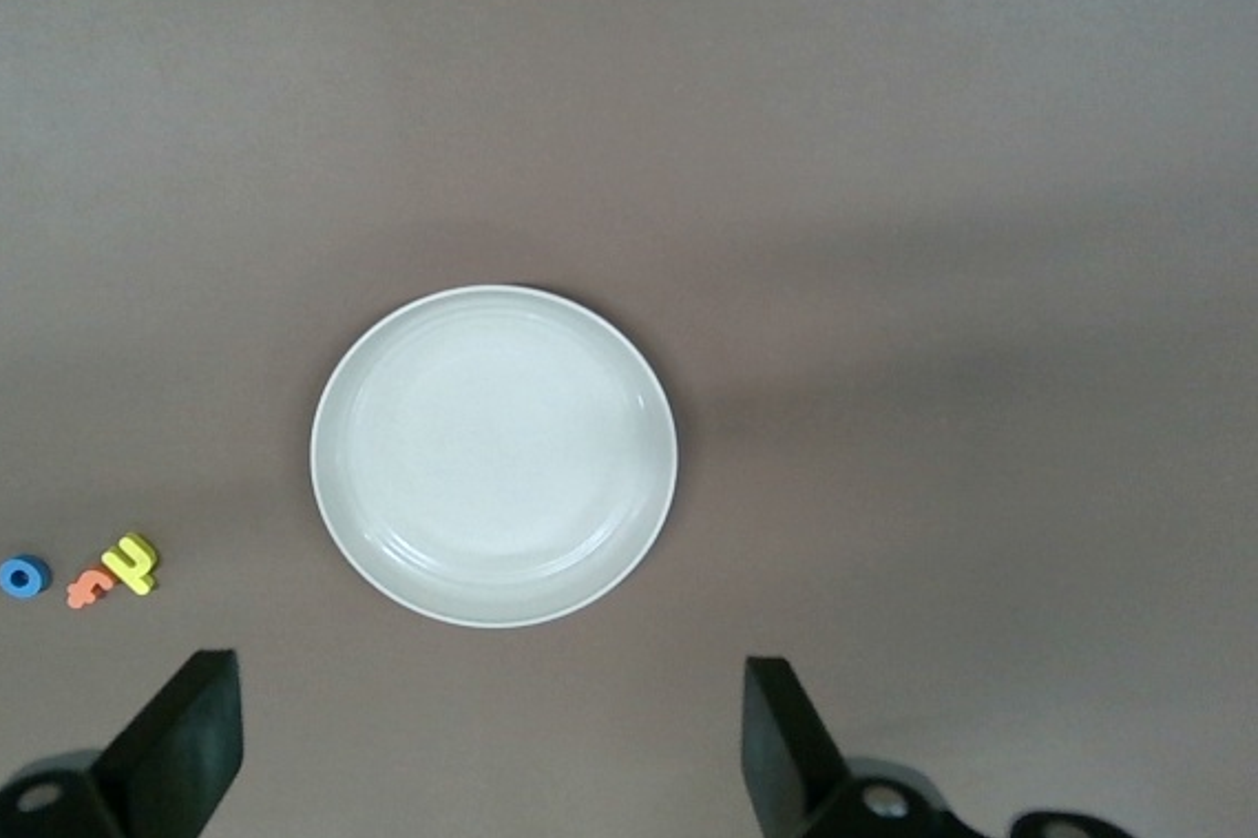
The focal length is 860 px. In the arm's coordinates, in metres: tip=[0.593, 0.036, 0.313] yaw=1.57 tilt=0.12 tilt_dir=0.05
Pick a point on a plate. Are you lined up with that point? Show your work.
Plate: pixel (494, 447)
Where the gripper would land: (526, 341)
Gap right in the picture ≈ -0.020 m
Gap up in the picture ≈ -0.061 m
Picture right, in the arm's axes = (cos(yaw), sin(yaw)) = (cos(1.57), sin(1.57)) = (0.001, 1.000)
Picture up, in the arm's axes = (-sin(yaw), cos(yaw)) = (-1.000, 0.001)
Move = gap right × picture right + gap up × picture up = -0.020 × (0.001, 1.000) + (-0.061) × (-1.000, 0.001) = (0.061, -0.020) m
Goal = tip + move = (0.593, 0.036) + (0.061, -0.020) = (0.654, 0.016) m
Distance to move = √(0.061² + (-0.020)²) = 0.064 m
Lined up (within 0.02 m)? 0.064 ≥ 0.02, so no
